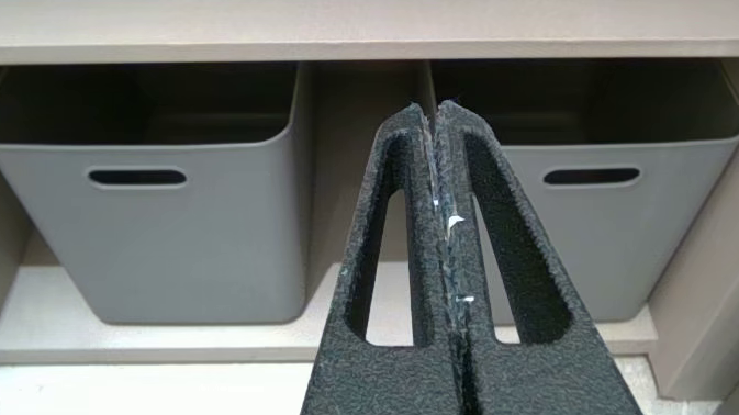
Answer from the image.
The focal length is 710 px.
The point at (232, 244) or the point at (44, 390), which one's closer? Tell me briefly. The closer one is the point at (232, 244).
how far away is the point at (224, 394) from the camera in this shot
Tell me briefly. Looks like 78.4 cm.
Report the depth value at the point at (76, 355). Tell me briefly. Around 78.7 cm.
